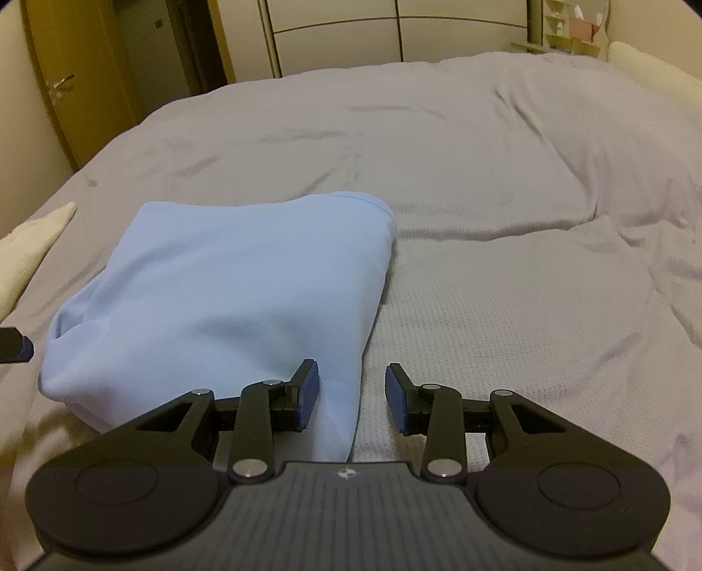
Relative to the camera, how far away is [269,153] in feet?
1.524

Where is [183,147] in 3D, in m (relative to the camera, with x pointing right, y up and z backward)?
(-0.345, 0.314, -0.544)

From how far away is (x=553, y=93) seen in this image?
44.5cm

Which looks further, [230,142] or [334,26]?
[334,26]

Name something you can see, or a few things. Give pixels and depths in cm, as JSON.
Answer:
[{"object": "bed", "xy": [504, 219], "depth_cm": 29.7}]

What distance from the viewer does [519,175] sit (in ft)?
1.145

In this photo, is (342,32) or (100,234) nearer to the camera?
(100,234)

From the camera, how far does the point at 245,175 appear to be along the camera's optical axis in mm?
422

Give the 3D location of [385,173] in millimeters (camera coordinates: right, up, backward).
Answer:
(39, 157, -377)

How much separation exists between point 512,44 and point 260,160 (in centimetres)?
208.1

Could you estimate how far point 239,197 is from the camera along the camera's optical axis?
381mm

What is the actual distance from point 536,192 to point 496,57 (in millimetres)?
869

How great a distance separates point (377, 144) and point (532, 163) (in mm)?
224

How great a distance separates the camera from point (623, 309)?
0.632 ft

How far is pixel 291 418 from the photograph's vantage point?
0.095 meters

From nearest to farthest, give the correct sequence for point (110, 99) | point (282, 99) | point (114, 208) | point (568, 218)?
point (568, 218) → point (114, 208) → point (282, 99) → point (110, 99)

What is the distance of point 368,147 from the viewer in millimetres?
435

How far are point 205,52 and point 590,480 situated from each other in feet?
11.475
